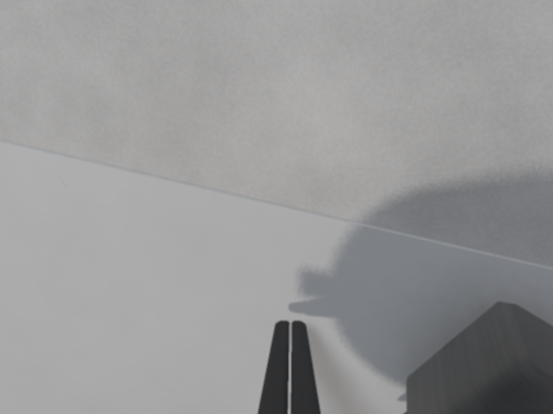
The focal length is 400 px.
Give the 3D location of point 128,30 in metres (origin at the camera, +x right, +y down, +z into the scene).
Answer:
(-0.040, -0.048, 0.109)

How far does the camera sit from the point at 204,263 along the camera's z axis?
140 millimetres

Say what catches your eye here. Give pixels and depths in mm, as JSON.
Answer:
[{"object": "plug", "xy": [496, 381], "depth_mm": 97}]

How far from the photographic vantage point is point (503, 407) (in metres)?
0.097

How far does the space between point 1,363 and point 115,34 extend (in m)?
0.190

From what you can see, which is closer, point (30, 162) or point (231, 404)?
point (30, 162)

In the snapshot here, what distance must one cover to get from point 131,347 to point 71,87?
11.1 cm

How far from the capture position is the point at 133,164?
130 mm

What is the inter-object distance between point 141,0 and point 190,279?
0.297 ft

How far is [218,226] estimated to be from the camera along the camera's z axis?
13.1 cm

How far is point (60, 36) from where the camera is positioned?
11.5 centimetres

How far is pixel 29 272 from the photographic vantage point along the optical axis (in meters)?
0.169

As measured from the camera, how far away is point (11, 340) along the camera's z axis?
0.198 m

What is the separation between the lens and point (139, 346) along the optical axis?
0.173 metres

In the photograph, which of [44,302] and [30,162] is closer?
[30,162]

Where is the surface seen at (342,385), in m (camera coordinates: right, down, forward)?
(0.025, 0.067, 0.151)

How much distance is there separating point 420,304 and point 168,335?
0.100 m

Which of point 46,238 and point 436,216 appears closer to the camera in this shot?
point 436,216
